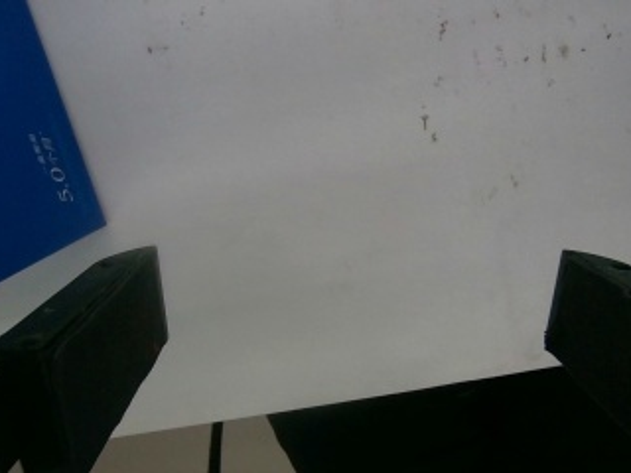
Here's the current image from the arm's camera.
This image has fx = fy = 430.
Give me the range from the camera to the spot at pixel x=608, y=103. Use meters. -> 0.225 m
Is the gap between the camera and the spot at pixel x=444, y=188 smaller than 0.16 m? (Y/N) -> N
Seen from the camera, which is farther off, the spot at pixel x=54, y=56 or the spot at pixel x=190, y=424? -> the spot at pixel x=190, y=424
